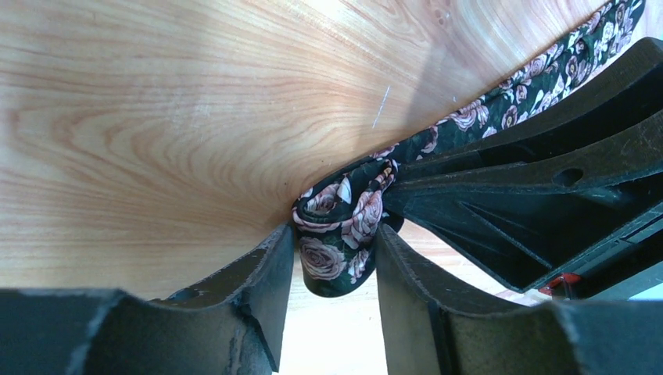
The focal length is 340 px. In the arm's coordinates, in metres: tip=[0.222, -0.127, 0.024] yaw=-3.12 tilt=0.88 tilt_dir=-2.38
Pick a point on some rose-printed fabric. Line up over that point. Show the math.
Rose-printed fabric: pixel (339, 214)
Where the gripper would land: (334, 230)
Offset right in the picture ≈ -0.001 m
Offset up in the picture ≈ 0.010 m
Picture right, in the arm's axes = (cos(yaw), sin(yaw)) = (cos(-3.12), sin(-3.12)) = (-1.000, -0.022)
Picture up, in the arm's axes = (-sin(yaw), cos(yaw)) = (0.022, -1.000)
Move = offset right * picture right + offset up * picture up = -0.001 * (-1.000, -0.022) + 0.010 * (0.022, -1.000) = (0.001, -0.010) m
Goal = tip + move = (0.222, -0.127) + (0.001, -0.010) = (0.223, -0.137) m
Distance to move = sqrt(0.001^2 + (-0.010)^2) = 0.010 m
Lined up before the move (within 0.02 m)? 0.010 < 0.02, so yes
